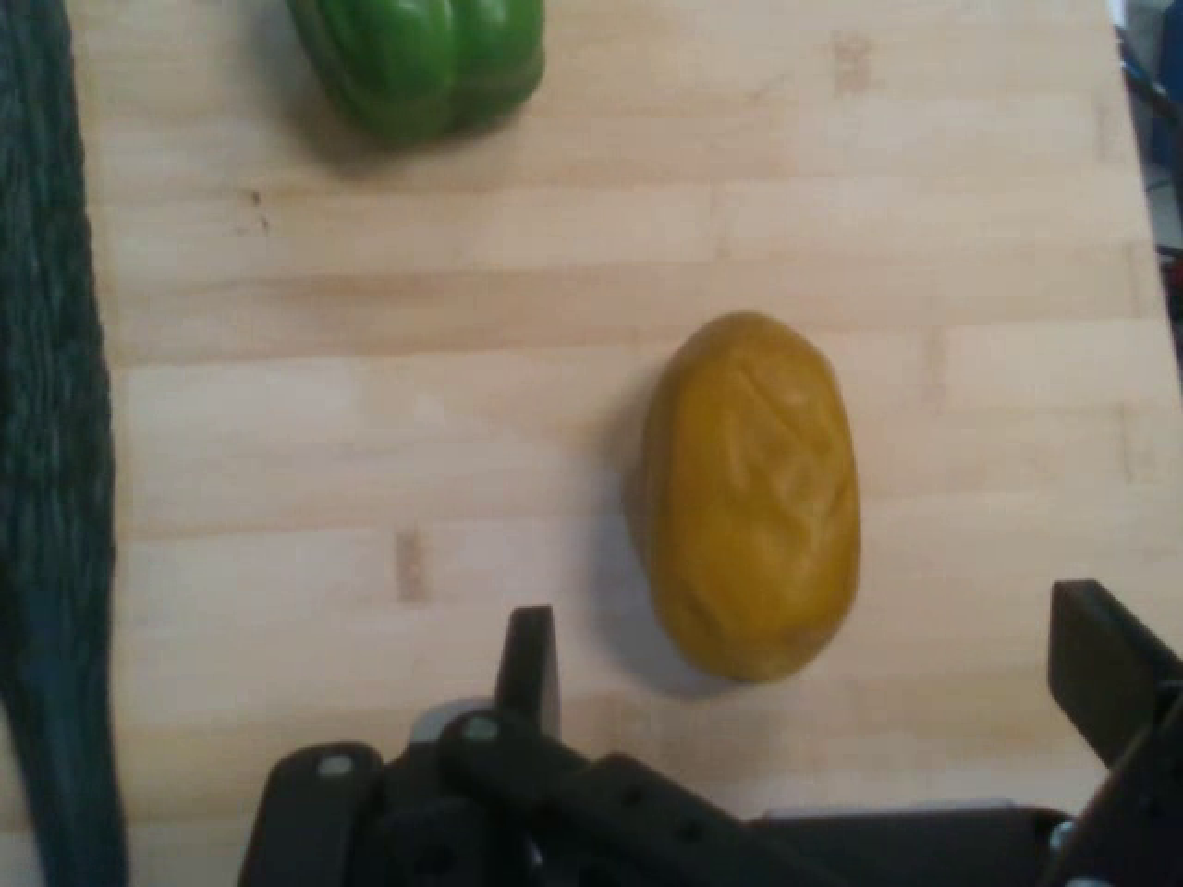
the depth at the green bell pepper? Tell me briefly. Roughly 283 millimeters.
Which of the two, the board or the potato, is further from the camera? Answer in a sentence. The more distant is the board.
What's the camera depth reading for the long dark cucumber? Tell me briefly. 285 millimeters.
